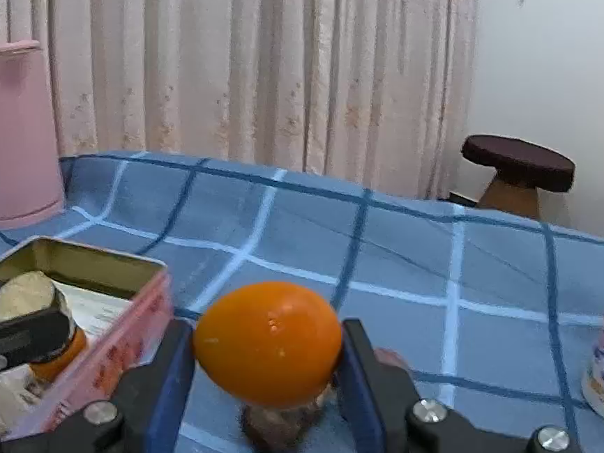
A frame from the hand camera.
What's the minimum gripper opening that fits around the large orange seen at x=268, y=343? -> Width-wise, the large orange seen at x=268, y=343 comes in at 36 millimeters.
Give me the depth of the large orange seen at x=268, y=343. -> The estimated depth of the large orange seen at x=268, y=343 from the camera is 98 millimeters.
